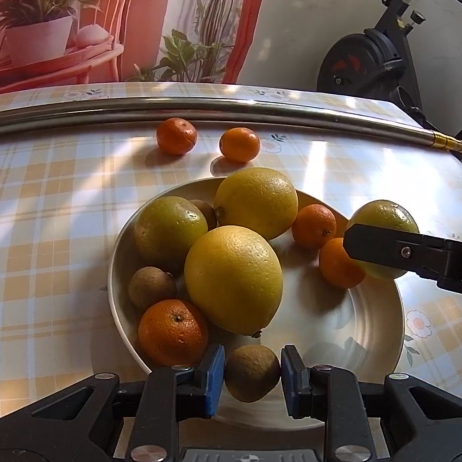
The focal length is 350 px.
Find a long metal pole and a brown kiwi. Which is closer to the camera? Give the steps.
Long metal pole: at (118, 108), depth ≈ 31.8 cm
Brown kiwi: at (152, 287), depth ≈ 18.6 cm
Depths: 18.6 < 31.8
Closer: brown kiwi
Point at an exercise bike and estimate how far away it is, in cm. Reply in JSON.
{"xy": [391, 64], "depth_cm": 99.0}
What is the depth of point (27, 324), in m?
0.180
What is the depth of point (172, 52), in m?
0.749
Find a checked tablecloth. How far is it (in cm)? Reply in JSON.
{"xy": [3, 244], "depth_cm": 20.8}
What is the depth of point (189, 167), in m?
0.312
